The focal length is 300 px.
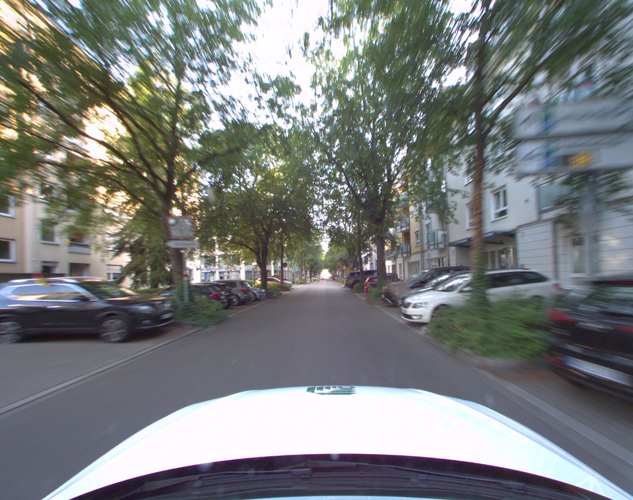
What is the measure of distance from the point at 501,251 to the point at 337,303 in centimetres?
1246

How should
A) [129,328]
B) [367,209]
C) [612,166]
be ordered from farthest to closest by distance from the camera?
[367,209]
[129,328]
[612,166]

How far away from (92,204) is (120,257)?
18252mm

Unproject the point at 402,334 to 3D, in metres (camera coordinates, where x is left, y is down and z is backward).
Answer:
(-2.27, 2.17, -7.49)

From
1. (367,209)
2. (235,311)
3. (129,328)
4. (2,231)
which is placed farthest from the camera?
(2,231)

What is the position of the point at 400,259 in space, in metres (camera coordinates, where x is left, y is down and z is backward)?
(-10.37, 1.18, -36.04)

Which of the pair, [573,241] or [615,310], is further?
[573,241]

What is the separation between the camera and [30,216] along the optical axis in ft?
66.8

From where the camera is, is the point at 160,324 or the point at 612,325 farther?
the point at 160,324

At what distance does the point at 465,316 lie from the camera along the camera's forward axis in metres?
5.71

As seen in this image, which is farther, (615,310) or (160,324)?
(160,324)

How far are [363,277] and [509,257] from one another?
1167 centimetres

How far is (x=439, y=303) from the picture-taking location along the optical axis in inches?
321

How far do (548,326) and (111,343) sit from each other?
9.16 metres

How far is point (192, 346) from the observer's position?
7.05 m

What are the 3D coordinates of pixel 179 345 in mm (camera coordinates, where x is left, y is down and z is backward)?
(3378, 2348, -7291)

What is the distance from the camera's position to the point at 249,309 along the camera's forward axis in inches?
621

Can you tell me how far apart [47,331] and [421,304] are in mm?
10068

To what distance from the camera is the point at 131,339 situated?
8139 mm

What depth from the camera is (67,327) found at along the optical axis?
7.85 m

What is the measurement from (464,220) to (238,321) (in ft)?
51.4

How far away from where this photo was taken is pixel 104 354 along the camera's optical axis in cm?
654

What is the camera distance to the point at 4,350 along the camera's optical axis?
700 centimetres
